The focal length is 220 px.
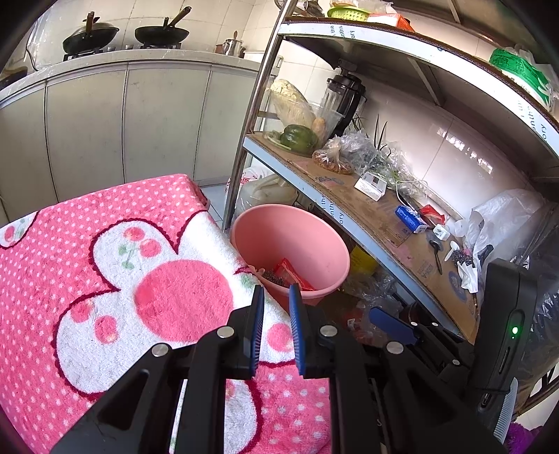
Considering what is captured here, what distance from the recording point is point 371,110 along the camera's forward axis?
0.639 meters

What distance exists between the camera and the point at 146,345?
16.0 centimetres

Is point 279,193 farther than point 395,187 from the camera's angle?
Yes

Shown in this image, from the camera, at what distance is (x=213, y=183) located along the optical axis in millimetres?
1233

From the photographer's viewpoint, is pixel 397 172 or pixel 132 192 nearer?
pixel 132 192

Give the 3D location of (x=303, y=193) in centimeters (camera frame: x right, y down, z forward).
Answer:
(5.9, -10.7, 50.3)

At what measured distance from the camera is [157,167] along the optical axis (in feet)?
3.015

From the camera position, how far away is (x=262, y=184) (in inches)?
26.15

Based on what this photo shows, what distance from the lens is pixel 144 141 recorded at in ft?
2.558

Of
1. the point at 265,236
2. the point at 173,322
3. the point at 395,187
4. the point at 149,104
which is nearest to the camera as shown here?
the point at 173,322

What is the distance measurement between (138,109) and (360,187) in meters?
0.924

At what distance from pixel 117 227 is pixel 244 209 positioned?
0.464 metres

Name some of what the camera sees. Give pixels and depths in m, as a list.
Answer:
- pink dotted towel (104,279): 0.189 m
- bucket (296,237): 0.489 m

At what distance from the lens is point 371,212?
16.24 inches

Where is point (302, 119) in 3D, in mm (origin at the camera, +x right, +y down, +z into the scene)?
(70, -340, 546)

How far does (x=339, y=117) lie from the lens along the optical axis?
20.31 inches

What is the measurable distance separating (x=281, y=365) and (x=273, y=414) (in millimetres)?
52

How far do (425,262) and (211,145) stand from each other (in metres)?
1.091
